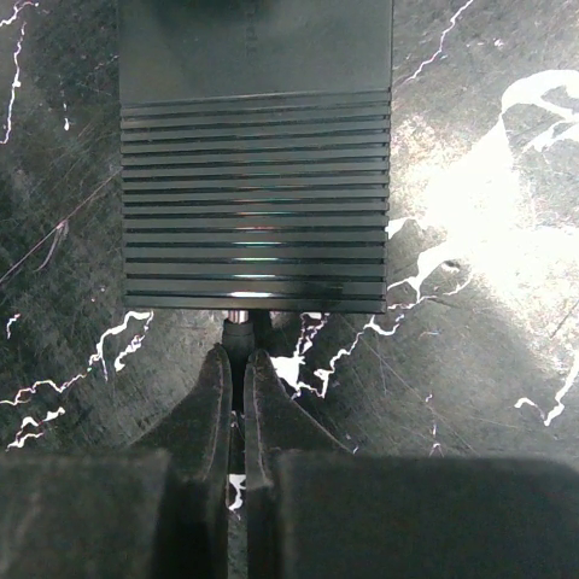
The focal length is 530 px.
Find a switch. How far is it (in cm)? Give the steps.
Location: (253, 181)
Edges: (121, 157), (389, 157)
Apparent span = 389 - 121 = 268 px
Physical span ≈ 6.1 cm
Distance from the camera = focal length × physical span / apparent span = 530 × 6.1 / 268 = 12.1 cm
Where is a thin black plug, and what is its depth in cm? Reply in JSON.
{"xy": [238, 337], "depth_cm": 13.8}
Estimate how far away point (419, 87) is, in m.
0.137
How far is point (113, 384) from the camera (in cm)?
16.6
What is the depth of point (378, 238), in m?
0.120
